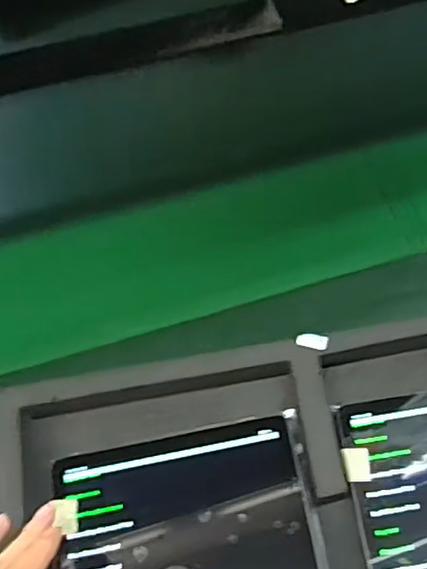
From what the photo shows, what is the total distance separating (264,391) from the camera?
439 millimetres

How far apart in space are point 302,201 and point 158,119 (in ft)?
0.688

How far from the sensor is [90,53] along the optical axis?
0.692 metres

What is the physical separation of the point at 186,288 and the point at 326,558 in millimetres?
295

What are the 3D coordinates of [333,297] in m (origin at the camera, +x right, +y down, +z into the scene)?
(0.102, 0.013, 0.505)

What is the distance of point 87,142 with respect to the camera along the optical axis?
27.13 inches

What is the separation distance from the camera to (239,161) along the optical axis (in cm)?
71.3

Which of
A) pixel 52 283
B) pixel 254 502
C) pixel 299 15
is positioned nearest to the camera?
pixel 254 502

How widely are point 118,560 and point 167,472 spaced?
0.067 meters

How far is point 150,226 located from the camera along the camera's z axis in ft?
1.883

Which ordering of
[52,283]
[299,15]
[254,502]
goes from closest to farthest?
[254,502] < [52,283] < [299,15]

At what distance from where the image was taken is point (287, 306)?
50.8cm

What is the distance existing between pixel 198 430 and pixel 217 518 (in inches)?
2.59

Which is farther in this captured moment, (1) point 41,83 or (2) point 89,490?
(1) point 41,83

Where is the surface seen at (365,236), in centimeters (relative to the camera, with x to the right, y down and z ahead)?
(13.9, -4.0, 54.9)

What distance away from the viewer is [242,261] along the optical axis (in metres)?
0.575

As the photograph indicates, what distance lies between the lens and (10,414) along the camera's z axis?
433 mm

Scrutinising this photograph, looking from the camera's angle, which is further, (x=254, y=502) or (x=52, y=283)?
(x=52, y=283)

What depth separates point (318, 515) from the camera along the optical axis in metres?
0.369

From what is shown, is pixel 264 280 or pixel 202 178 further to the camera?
pixel 202 178

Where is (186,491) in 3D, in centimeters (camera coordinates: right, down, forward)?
(-1.9, 14.3, 40.0)

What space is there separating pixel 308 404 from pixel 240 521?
93mm

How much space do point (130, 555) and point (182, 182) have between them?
17.19 inches
